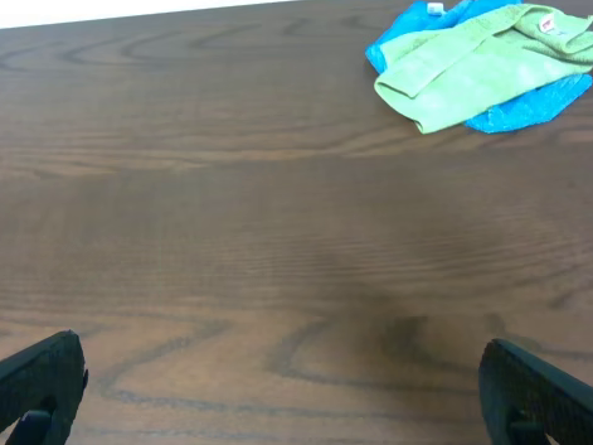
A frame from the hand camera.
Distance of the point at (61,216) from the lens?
40.7 centimeters
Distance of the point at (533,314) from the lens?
32.7 centimeters
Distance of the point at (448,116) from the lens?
44.2 centimeters
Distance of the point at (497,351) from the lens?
9.1 centimeters
